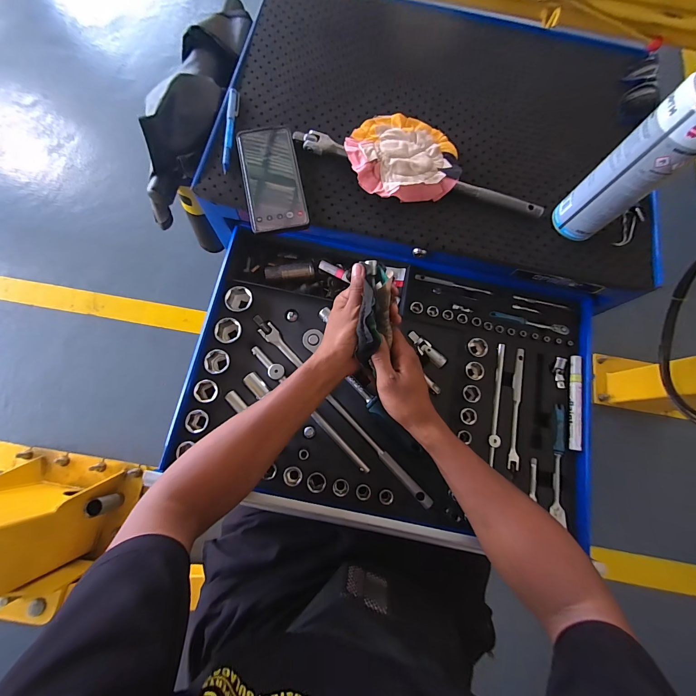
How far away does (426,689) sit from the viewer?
0.885 feet

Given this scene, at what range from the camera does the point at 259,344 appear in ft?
1.589

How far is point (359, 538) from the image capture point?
470mm

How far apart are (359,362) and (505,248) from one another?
0.263 meters

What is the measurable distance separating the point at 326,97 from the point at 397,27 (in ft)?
0.656

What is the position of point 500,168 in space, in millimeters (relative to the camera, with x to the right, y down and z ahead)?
(228, -270, 483)

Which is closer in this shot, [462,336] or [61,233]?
[462,336]

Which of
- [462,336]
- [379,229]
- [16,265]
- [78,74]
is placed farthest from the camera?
[78,74]

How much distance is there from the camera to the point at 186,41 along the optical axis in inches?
20.52

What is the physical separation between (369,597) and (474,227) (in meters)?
0.512

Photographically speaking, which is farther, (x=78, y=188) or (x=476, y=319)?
(x=78, y=188)

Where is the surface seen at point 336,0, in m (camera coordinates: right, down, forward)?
(-0.020, -0.587, 0.544)

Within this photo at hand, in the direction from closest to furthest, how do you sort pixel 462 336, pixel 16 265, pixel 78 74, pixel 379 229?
pixel 379 229
pixel 462 336
pixel 16 265
pixel 78 74

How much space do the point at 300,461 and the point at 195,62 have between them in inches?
25.81

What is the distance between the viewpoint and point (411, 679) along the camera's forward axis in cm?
27.3

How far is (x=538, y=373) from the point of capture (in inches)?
19.83

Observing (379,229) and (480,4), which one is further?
(480,4)

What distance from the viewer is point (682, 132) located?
29.4cm

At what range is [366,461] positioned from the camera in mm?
452

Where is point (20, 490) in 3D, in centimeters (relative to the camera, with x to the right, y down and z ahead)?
(-103.3, 44.8, 101.4)

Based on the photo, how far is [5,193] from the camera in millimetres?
1474

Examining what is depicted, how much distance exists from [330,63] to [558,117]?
1.220 feet

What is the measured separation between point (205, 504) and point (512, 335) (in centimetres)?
47.8
